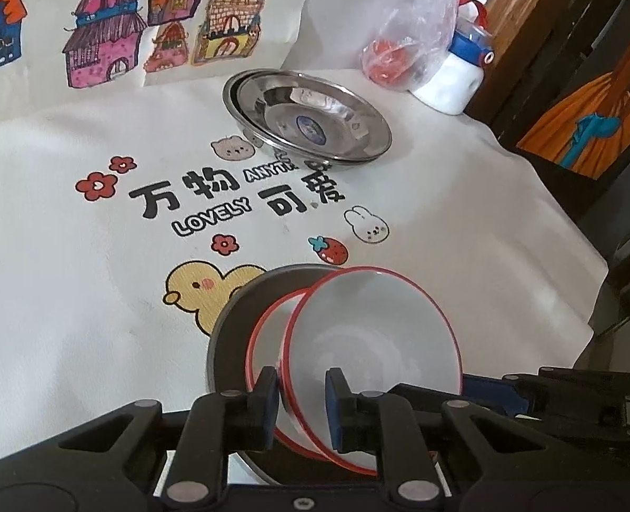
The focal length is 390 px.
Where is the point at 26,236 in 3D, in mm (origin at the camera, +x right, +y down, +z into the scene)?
(-187, -16, 207)

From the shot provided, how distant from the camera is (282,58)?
0.458 metres

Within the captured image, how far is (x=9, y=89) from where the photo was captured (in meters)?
0.242

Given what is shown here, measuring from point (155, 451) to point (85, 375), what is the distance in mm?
130

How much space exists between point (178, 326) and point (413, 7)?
0.522 meters

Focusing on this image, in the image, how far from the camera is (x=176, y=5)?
30.6 centimetres

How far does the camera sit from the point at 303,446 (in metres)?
0.134

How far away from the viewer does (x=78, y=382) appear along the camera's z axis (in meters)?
0.171

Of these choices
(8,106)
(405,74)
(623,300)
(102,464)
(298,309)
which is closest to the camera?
(102,464)

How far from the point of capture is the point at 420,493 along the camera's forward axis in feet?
0.182

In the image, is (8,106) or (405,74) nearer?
(8,106)

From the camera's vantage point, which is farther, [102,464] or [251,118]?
[251,118]

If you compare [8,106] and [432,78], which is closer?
[8,106]

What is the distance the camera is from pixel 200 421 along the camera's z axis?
8.2 centimetres

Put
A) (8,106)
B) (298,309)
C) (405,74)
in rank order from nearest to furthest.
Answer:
(298,309), (8,106), (405,74)

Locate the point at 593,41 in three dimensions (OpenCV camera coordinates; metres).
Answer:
(0.657, -0.520, 0.652)

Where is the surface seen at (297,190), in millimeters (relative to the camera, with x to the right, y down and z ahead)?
(-15, -55, 329)

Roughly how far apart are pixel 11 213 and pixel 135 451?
23.5 cm

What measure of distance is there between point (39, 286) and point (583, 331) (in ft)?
1.616

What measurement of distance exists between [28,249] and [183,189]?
12.4cm

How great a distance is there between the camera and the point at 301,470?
0.450 feet

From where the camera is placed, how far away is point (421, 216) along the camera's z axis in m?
0.376
